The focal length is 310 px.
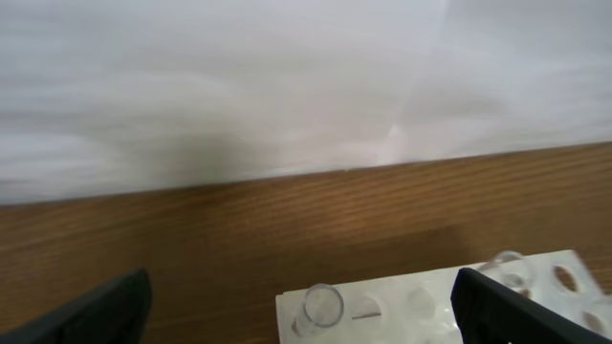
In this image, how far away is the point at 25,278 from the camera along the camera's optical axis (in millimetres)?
250

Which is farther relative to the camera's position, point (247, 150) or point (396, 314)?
point (247, 150)

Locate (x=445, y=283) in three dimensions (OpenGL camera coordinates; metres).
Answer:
(0.080, -0.061, -0.170)

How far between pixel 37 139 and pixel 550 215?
0.463 metres

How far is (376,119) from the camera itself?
11.06 inches

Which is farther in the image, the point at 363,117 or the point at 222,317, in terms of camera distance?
the point at 363,117

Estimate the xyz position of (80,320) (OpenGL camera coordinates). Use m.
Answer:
(-0.049, -0.033, -0.068)

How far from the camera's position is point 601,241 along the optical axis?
291 mm

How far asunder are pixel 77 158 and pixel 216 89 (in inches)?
5.50

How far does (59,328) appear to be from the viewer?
63mm

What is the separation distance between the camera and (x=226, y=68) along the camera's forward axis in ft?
0.703

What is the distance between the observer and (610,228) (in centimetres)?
29.9

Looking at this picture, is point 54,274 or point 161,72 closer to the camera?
point 161,72

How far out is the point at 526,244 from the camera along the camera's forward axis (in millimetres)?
286

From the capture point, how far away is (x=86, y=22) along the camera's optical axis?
17.6 cm

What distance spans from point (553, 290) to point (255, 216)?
22.2cm

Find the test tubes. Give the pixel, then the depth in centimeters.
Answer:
(324, 305), 16.0 centimeters

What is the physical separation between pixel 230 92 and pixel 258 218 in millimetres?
120
